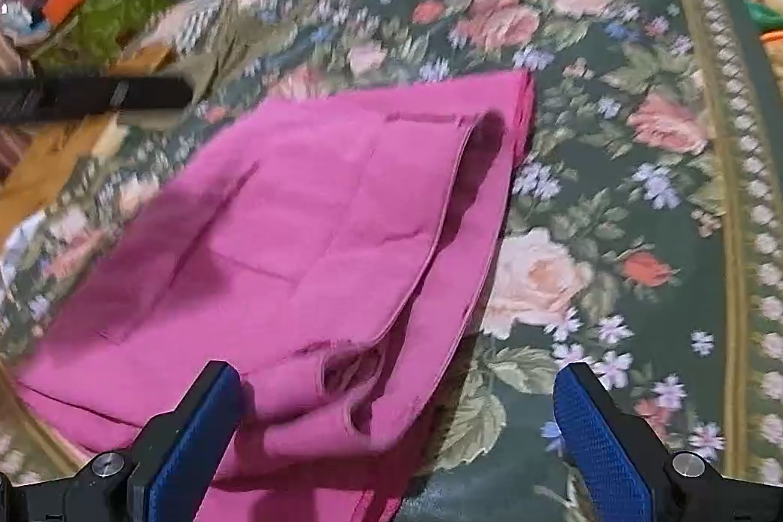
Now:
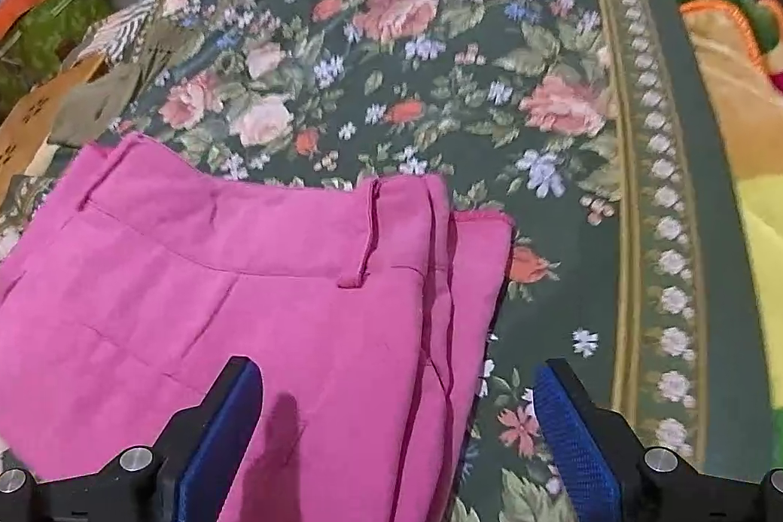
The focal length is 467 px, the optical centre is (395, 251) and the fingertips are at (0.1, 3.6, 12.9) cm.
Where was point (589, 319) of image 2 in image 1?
[704, 321]
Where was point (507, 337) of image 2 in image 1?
[640, 333]
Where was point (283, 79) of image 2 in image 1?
[388, 78]
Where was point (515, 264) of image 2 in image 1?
[639, 268]
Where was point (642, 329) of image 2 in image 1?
[747, 333]
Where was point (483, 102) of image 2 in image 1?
[594, 114]
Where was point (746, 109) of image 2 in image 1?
out of view
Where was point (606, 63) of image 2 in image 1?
[700, 86]
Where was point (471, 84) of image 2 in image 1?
[582, 97]
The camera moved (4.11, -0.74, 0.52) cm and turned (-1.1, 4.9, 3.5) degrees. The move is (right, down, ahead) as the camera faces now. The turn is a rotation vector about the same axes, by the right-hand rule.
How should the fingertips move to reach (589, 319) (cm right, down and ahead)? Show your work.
Same point in image 1: (704, 321)
Lens distortion: too large to triangulate
Depth ≈ 16.4 cm
Right of the camera ≈ 7.3 cm
Down from the camera ≈ 2.5 cm
Offset = (right, down, depth) − fingertips = (7.3, 2.5, 16.4) − (0.1, 3.6, 12.9) = (7.2, -1.1, 3.5) cm
Is that point where the fingertips would close? no
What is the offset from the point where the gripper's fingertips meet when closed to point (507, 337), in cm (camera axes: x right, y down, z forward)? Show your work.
Same point in image 1: (640, 333)
Lens distortion: too large to triangulate
Depth ≈ 16.2 cm
Right of the camera ≈ 4.0 cm
Down from the camera ≈ 3.1 cm
Offset = (right, down, depth) − fingertips = (4.0, 3.1, 16.2) − (0.1, 3.6, 12.9) = (3.9, -0.5, 3.3) cm
Is that point where the fingertips would close? no
